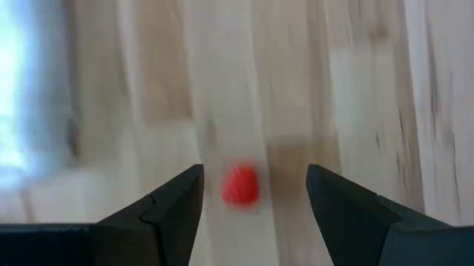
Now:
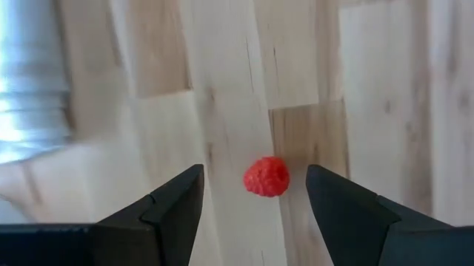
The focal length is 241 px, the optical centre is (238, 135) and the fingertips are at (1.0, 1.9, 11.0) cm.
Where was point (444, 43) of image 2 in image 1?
[424, 85]
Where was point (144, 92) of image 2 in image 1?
[147, 120]
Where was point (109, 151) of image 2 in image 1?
[107, 177]
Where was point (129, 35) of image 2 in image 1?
[138, 69]
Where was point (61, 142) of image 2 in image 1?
[63, 167]
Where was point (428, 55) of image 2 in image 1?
[411, 94]
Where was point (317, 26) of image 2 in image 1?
[310, 66]
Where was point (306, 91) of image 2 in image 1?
[301, 123]
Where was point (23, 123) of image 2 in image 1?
[27, 148]
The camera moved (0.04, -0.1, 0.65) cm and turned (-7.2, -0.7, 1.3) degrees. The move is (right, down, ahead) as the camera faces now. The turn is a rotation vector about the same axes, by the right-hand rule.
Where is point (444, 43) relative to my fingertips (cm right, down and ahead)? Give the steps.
Match in image 1: (424, 85)
Lens distortion: small
Without the rotation = (424, 85) rotated by (7.2, 0.7, -1.3) degrees = (434, 47)
Parallax in x = 434 - 444 = -10 px
Pixels from centre = 434 - 238 = 196 px
Depth = (focal length * move right - pixels from centre * move ahead) / parallax = (241 * 0.04 - 196 * 0.65) / (-10) = (9.64 - 127.4) / (-10) = -117.76 / (-10) = 11.8 cm
Right of the camera = (x - centre x) * depth / focal length = (444 - 238) * 11.8 / 241 = 10.1 cm
Down from the camera = (y - centre y) * depth / focal length = (43 - 135) * 11.8 / 241 = -4.5 cm
Offset = (right, down, depth) - fingertips = (10.1, -4.5, 11.8) - (1.0, 1.9, 11.0) = (9.1, -6.4, 0.8) cm
Between the fingers? no
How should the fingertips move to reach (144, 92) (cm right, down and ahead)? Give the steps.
Match in image 1: (147, 120)
Lens distortion: small
Without the rotation = (147, 120) rotated by (7.2, 0.7, -1.3) degrees = (148, 91)
Parallax in x = 148 - 144 = 4 px, too small to triangulate
Depth ~ 15.4 cm
Right of the camera = (x - centre x) * depth / focal length = (144 - 238) * 15.4 / 241 = -6.0 cm
Down from the camera = (y - centre y) * depth / focal length = (92 - 135) * 15.4 / 241 = -2.7 cm
Offset = (right, down, depth) - fingertips = (-6.0, -2.7, 15.4) - (1.0, 1.9, 11.0) = (-7.0, -4.6, 4.4) cm
Between the fingers? no
